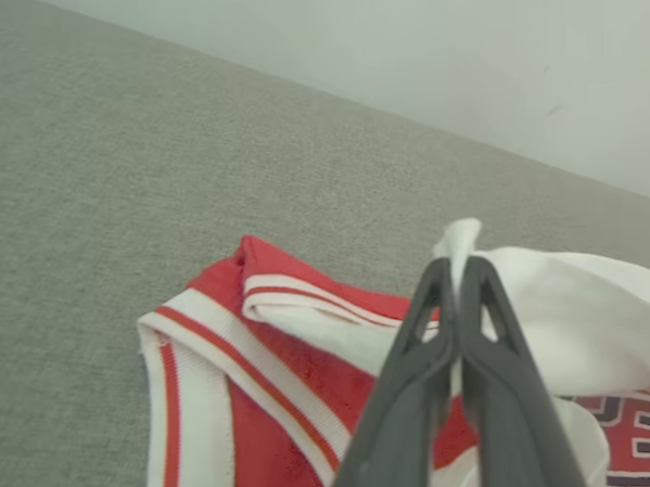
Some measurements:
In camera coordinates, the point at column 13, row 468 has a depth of 0.155m.
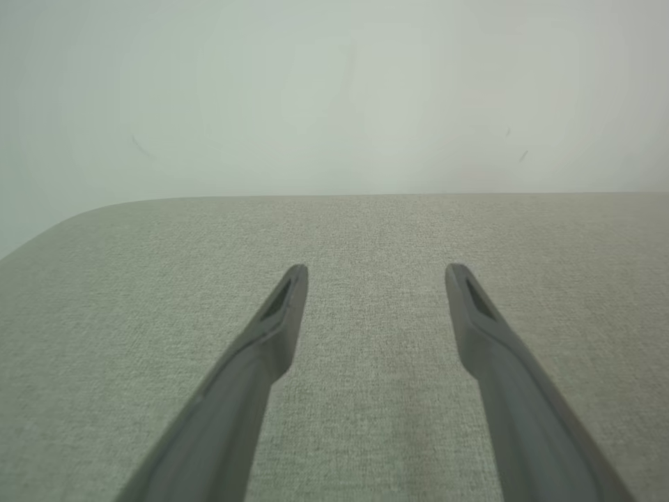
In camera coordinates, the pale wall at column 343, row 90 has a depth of 0.492m.
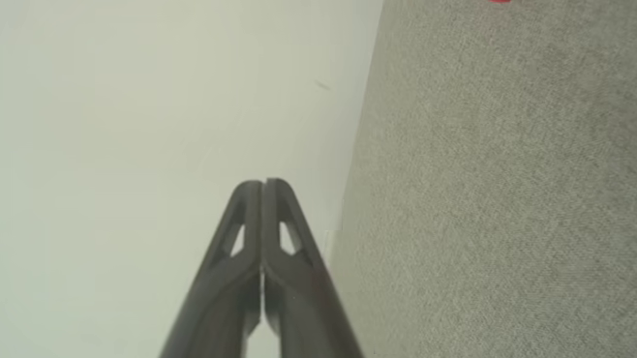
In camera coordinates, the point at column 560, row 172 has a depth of 0.181m.
